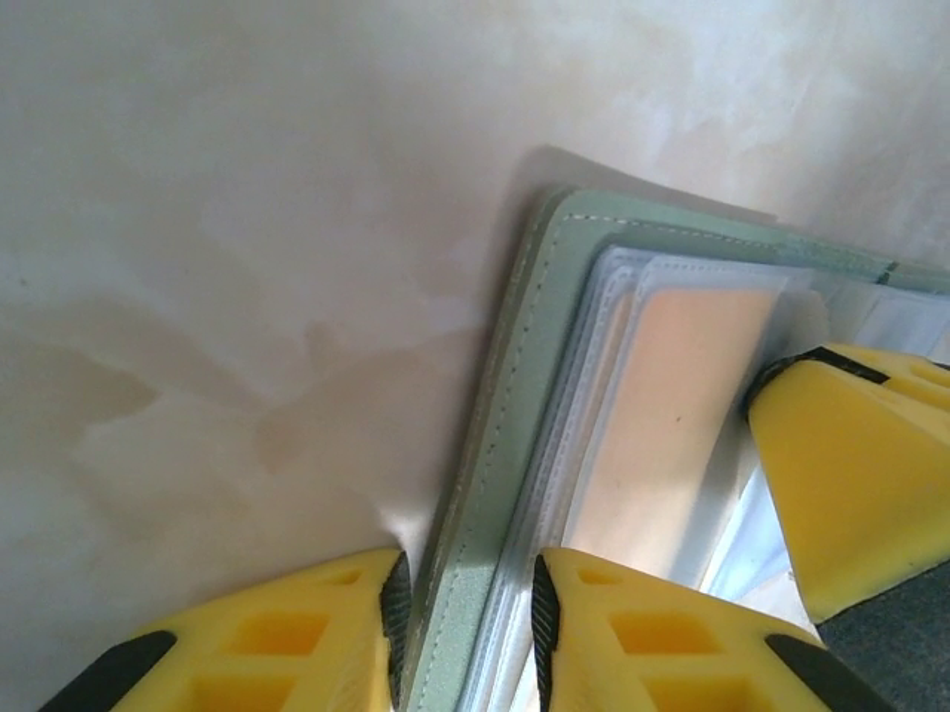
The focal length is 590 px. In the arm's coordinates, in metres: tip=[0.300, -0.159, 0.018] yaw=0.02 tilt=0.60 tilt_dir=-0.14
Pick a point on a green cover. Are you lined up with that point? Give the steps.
Green cover: at (498, 445)
Spot straight below the gripper: (457, 558)
Offset right in the picture ≈ 0.008 m
Offset up in the picture ≈ 0.021 m
Picture right, in the arm's axes = (cos(yaw), sin(yaw)) = (cos(0.02), sin(0.02)) = (1.000, 0.020)
Picture up, in the arm's axes = (-sin(yaw), cos(yaw)) = (-0.020, 1.000)
Move = offset right * picture right + offset up * picture up = 0.008 * (1.000, 0.020) + 0.021 * (-0.020, 1.000) = (0.008, 0.021) m
Target = tip + move = (0.300, -0.159) + (0.008, 0.021) = (0.308, -0.138) m
Distance to move = sqrt(0.008^2 + 0.021^2) = 0.022 m
Lined up (within 0.02 m)? 0.022 >= 0.02, so no
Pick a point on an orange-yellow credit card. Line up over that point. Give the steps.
Orange-yellow credit card: at (668, 416)
Spot straight below the gripper: (457, 558)
Offset right in the picture ≈ 0.047 m
Offset up in the picture ≈ 0.012 m
Picture right, in the arm's axes = (cos(yaw), sin(yaw)) = (cos(0.02), sin(0.02)) = (1.000, 0.020)
Picture up, in the arm's axes = (-sin(yaw), cos(yaw)) = (-0.020, 1.000)
Move = offset right * picture right + offset up * picture up = 0.047 * (1.000, 0.020) + 0.012 * (-0.020, 1.000) = (0.047, 0.013) m
Target = tip + move = (0.300, -0.159) + (0.047, 0.013) = (0.347, -0.146) m
Distance to move = sqrt(0.047^2 + 0.013^2) = 0.049 m
Lined up before the move (within 0.02 m)? 0.049 >= 0.02, so no
